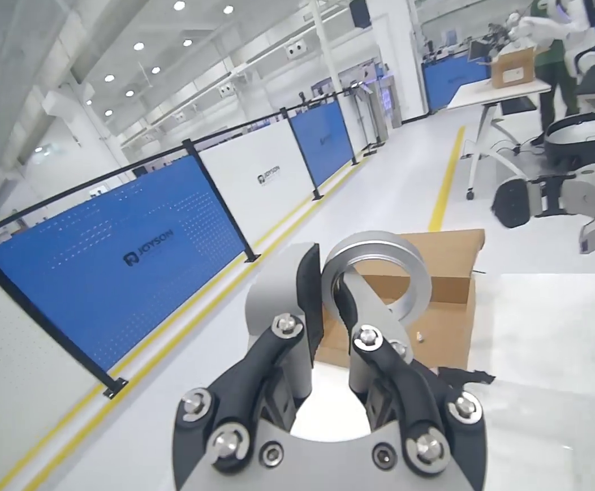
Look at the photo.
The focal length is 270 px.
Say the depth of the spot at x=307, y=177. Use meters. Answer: Somewhere near 3.4 m.
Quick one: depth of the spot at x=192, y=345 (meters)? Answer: It's 1.7 m away.
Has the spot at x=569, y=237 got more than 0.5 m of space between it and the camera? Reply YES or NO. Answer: YES
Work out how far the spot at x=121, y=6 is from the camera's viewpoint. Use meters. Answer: Looks like 3.3 m.
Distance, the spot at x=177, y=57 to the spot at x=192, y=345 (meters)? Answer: I'd say 5.2 m.
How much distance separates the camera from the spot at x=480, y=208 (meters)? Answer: The camera is 1.8 m from the spot at x=480, y=208.
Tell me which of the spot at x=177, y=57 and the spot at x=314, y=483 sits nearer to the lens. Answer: The spot at x=314, y=483, I think.
